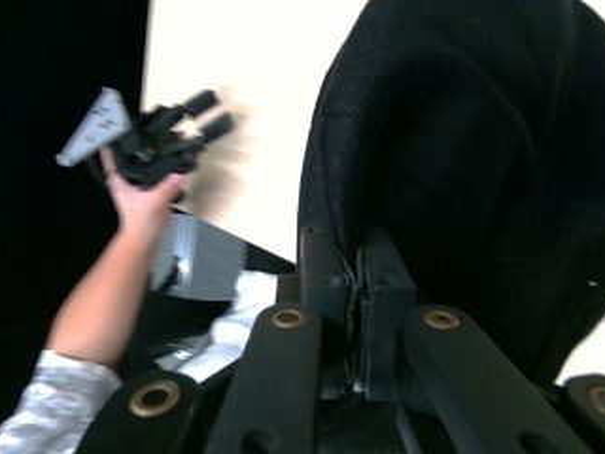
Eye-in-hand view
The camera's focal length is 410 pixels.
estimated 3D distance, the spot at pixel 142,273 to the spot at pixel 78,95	0.845m
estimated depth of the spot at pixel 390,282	0.079m
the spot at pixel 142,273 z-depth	0.556m
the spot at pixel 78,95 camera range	1.153m
